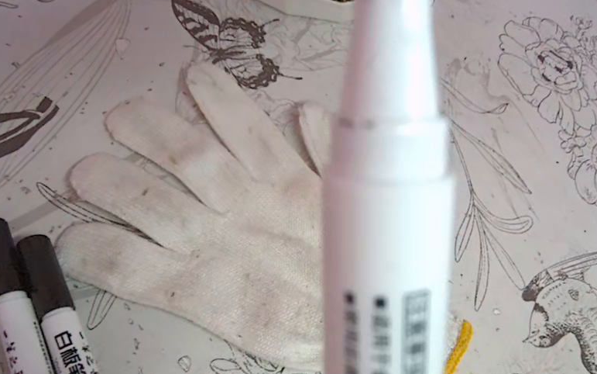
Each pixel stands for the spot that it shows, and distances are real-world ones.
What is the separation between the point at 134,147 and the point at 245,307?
0.098 meters

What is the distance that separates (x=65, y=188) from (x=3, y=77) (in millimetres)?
65

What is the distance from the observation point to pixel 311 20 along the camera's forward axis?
365 millimetres

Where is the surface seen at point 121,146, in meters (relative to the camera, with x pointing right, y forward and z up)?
(-0.087, 0.288, 0.018)

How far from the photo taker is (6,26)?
0.307m

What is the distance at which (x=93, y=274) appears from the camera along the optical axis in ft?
0.816

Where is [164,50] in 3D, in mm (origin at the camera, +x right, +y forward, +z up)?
(-73, 324, 71)

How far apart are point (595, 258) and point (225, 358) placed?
245 millimetres

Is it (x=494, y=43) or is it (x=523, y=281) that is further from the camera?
(x=494, y=43)

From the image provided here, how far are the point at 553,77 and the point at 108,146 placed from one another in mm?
324

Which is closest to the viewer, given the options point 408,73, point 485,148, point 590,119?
point 408,73

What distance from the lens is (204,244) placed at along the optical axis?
26.8 cm

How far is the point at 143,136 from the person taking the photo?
0.958 ft

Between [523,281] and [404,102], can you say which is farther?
[523,281]

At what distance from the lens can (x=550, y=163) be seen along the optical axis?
13.91 inches

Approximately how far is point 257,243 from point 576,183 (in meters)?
0.234

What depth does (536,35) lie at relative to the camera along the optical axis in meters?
0.421

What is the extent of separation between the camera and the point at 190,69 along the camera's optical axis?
313mm

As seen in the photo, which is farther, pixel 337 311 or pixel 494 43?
pixel 494 43

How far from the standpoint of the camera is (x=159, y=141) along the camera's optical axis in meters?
0.293

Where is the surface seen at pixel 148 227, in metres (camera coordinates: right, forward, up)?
(-0.070, 0.265, -0.020)

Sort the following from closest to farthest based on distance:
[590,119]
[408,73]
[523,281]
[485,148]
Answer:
[408,73], [523,281], [485,148], [590,119]

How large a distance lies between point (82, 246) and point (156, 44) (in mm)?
124
